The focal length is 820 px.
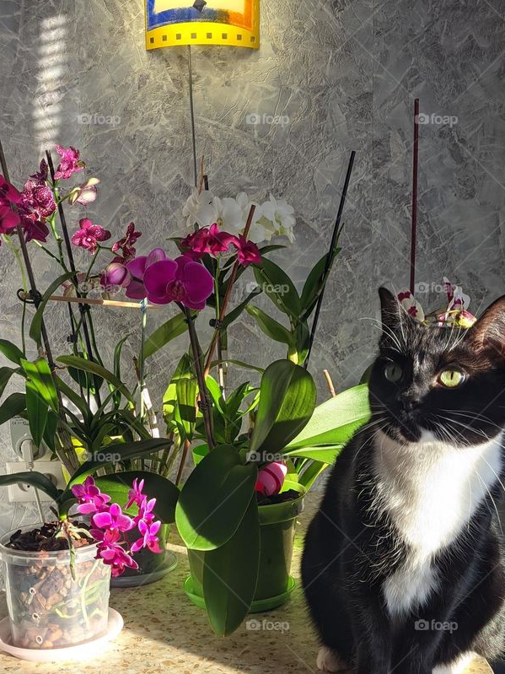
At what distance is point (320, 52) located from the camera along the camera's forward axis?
6.05ft

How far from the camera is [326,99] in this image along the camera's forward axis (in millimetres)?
1849

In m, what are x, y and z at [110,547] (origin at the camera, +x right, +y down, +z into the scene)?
(-0.16, 0.24, 0.92)

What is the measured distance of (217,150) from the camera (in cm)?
186

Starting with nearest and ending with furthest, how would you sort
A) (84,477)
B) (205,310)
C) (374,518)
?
(374,518) < (84,477) < (205,310)

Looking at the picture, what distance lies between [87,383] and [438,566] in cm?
67

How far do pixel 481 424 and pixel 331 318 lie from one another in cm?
109

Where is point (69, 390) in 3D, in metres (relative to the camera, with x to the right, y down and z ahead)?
(-0.27, 0.08, 1.21)

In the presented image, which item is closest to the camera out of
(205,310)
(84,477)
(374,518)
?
(374,518)

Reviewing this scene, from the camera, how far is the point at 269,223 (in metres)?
1.15

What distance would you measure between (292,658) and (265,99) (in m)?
1.28

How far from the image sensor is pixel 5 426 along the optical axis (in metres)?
1.86

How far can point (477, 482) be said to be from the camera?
0.82 metres

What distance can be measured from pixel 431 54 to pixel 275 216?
2.97 ft

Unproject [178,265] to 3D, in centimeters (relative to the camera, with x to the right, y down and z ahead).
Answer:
(-9, -8, 99)

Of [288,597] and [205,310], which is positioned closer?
[288,597]

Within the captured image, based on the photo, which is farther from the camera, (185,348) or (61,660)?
(185,348)

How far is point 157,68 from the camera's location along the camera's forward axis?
1854 millimetres

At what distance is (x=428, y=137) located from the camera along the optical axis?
1.85 meters

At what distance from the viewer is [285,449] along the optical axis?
104 centimetres

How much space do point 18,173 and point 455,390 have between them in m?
1.35

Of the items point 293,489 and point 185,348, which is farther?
point 185,348

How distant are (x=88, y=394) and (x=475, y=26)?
1182mm
